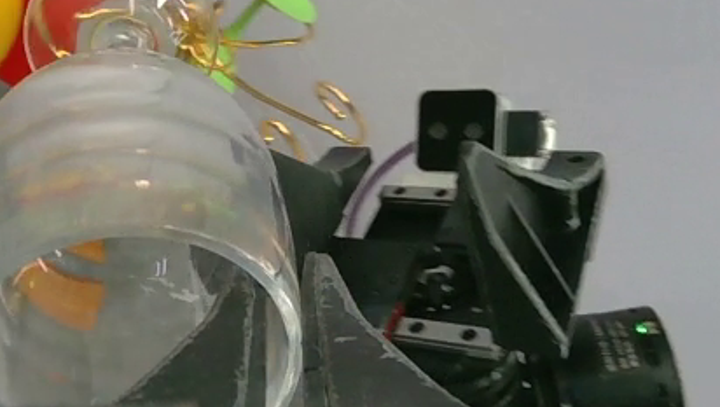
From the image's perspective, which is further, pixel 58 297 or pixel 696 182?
pixel 696 182

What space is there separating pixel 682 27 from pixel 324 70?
0.355 m

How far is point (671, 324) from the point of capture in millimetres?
742

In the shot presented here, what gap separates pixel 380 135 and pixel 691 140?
0.985 feet

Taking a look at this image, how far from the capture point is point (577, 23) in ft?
2.368

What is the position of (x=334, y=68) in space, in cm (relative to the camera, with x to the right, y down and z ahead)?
(-2.9, -14.7, 82.0)

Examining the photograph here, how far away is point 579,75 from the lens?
28.72 inches

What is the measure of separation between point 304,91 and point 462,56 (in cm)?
18.0

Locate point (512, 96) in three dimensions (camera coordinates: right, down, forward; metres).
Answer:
(0.149, -0.106, 0.756)

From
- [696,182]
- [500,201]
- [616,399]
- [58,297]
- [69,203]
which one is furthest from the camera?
[696,182]

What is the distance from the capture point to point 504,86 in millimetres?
757

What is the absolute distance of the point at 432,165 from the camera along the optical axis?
1.240ft

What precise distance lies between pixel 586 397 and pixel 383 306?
4.25 inches

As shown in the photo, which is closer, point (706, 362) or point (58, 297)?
point (58, 297)

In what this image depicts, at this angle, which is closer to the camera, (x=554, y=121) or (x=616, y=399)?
(x=616, y=399)

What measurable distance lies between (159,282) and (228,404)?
8.1 centimetres

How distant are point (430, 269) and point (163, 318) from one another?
0.570 feet

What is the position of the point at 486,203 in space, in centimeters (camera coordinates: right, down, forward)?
(3.6, 0.0, 22.3)

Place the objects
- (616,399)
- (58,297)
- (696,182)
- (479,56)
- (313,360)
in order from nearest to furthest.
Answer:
(313,360) < (58,297) < (616,399) < (696,182) < (479,56)

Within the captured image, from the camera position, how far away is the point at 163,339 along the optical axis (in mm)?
153

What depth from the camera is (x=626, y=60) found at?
0.713 m

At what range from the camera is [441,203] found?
0.344m

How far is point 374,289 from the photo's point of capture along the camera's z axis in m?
0.300
